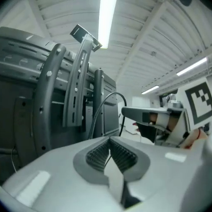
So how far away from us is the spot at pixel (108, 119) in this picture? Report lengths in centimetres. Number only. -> 51.9
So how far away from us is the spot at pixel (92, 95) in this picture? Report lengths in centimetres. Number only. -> 29.6
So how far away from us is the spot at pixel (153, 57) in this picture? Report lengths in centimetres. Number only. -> 125.2
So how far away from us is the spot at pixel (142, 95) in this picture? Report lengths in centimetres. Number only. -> 340.3
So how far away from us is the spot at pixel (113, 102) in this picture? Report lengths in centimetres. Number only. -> 45.4
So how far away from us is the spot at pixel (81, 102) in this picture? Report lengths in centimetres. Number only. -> 24.3
